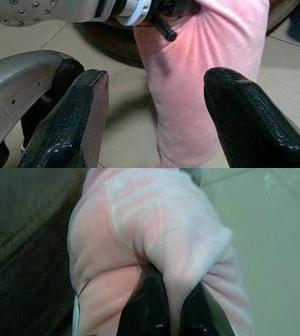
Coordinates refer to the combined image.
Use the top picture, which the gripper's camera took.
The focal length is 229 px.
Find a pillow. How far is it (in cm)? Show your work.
Position in the image: (212, 51)
Edges: (147, 75), (262, 52)
Apparent size = sqrt((262 - 147)**2 + (75 - 52)**2) = 117 px
Physical size ~ 18.8 cm
Distance = focal length * physical size / apparent size = 229 * 18.8 / 117 = 36.8 cm
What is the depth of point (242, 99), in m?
0.07
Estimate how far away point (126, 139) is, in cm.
58.7
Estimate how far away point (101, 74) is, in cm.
9.3
